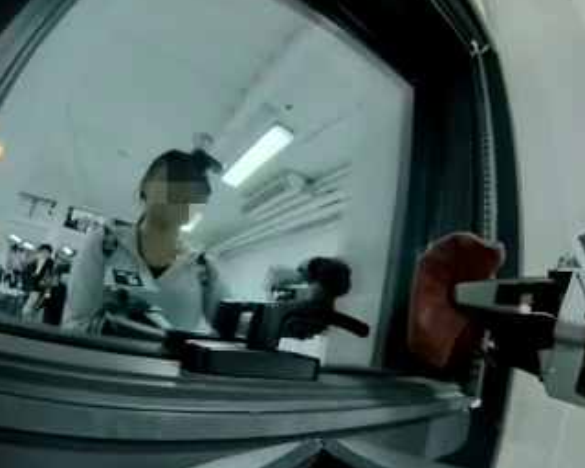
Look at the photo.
Prompt: Along the optical axis, what's the offset from the spot at pixel (81,459) to the spot at pixel (395,131) (centimetres)?
Response: It's 58.5 cm farther away.

Prompt: How far from the camera would you say the spot at pixel (307,230) is (centimetres)?
Response: That's 343.0 cm.

Prompt: Is the spot at pixel (321,116) or the spot at pixel (189,465) the nearer one?
Response: the spot at pixel (189,465)

Prompt: The spot at pixel (514,395) is how far from the camera (centimetres)?
Response: Maybe 31.1 cm.

Prompt: The spot at pixel (490,279) is how far from the camera (centimetres)?
Response: 22.9 cm from the camera.

Prompt: How far does the spot at pixel (189,465) sit from the spot at pixel (395,131) (centimetres)?
Response: Close to 74.9 cm.

Prompt: What's the spatial distance between the spot at pixel (81,459) and the spot at pixel (307,230) (centimetres)?
Response: That's roughly 335.5 cm.

